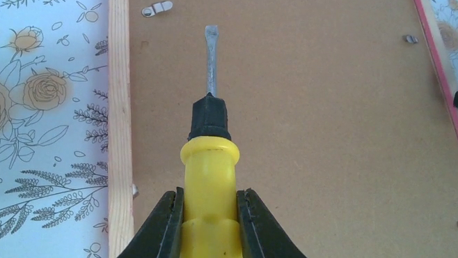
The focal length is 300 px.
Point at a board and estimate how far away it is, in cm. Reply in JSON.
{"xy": [353, 167], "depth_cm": 24.3}
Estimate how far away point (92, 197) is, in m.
0.189
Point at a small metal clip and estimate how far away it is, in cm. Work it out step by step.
Location: (164, 5)
Edges: (142, 14), (172, 2)
Size in pixels = sqrt((172 - 142)^2 + (14 - 2)^2) = 32 px
True size: about 2.6 cm
Depth = focal length * true size / size in pixels = 300 * 2.6 / 32 = 24.4 cm
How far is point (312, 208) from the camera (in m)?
0.222
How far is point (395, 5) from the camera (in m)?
0.319
